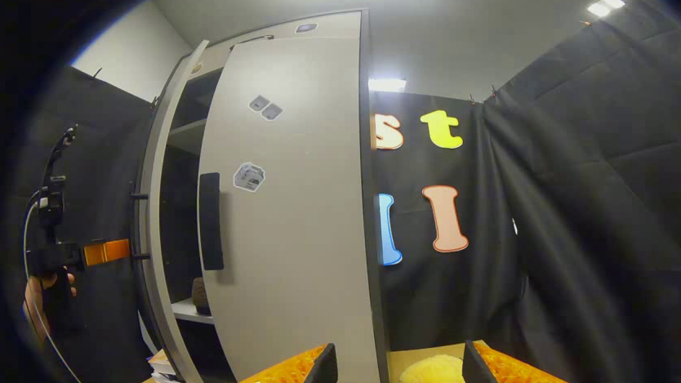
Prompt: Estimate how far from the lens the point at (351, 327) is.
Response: The depth at the point at (351, 327) is 35.2 centimeters.

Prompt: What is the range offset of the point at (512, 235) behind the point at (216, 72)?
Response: The depth of the point at (512, 235) exceeds that of the point at (216, 72) by 40.6 centimeters.

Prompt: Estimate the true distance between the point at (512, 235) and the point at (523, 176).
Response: Measured point to point, the point at (512, 235) and the point at (523, 176) are 30.2 centimeters apart.

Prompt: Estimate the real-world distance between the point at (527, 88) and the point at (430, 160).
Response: Between the point at (527, 88) and the point at (430, 160), the distance is 63.3 centimeters.

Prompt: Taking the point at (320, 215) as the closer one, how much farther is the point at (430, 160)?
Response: How much farther the point at (430, 160) is than the point at (320, 215) from the camera: 72.1 centimeters.

